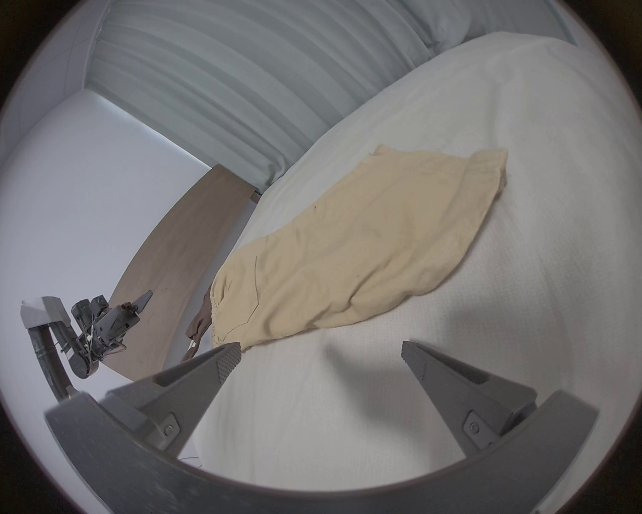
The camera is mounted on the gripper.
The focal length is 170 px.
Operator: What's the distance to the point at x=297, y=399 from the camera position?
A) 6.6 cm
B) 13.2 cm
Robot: B) 13.2 cm
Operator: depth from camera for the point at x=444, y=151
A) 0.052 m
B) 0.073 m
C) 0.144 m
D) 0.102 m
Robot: C) 0.144 m
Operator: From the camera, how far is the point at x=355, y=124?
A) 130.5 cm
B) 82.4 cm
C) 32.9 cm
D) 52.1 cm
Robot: D) 52.1 cm
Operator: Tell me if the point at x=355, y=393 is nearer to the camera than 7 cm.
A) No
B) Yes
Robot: A) No
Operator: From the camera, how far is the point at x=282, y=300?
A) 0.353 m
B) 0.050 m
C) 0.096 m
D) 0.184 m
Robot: D) 0.184 m
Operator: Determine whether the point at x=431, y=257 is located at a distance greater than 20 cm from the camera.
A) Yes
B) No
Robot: B) No
